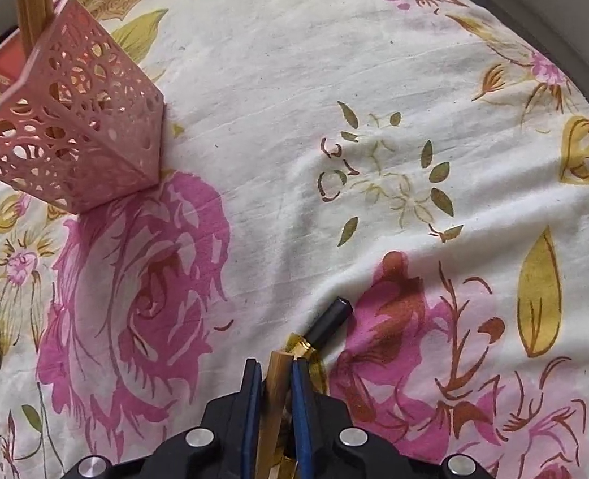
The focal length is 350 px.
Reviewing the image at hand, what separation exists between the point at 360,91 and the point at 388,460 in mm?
162

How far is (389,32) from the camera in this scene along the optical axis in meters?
0.177

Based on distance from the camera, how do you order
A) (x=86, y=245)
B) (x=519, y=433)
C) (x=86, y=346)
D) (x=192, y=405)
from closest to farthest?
(x=519, y=433) < (x=192, y=405) < (x=86, y=346) < (x=86, y=245)

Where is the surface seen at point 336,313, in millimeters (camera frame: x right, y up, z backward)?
(16, -28, -132)

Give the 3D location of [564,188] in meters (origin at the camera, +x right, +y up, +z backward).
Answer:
(0.124, 0.028, -0.124)

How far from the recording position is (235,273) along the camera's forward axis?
0.151 metres

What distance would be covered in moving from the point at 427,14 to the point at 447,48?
0.036m

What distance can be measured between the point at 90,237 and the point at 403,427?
19.1 centimetres

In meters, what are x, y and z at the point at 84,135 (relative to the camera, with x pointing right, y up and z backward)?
(-0.088, 0.048, -0.126)

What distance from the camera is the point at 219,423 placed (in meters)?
0.082

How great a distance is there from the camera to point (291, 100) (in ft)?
0.573

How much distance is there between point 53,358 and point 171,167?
13.3cm

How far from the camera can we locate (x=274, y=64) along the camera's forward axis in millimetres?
187

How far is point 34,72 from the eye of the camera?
90mm

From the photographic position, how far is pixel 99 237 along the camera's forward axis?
17.9 cm

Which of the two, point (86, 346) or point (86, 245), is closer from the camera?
point (86, 346)

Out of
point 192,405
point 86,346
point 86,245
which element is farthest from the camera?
point 86,245

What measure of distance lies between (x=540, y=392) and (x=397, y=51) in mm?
181

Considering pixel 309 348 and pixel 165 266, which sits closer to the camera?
pixel 309 348

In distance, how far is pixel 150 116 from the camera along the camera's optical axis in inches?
6.98

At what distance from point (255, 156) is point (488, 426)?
158 mm

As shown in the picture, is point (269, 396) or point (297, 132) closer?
point (269, 396)

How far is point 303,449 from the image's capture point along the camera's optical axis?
0.072m
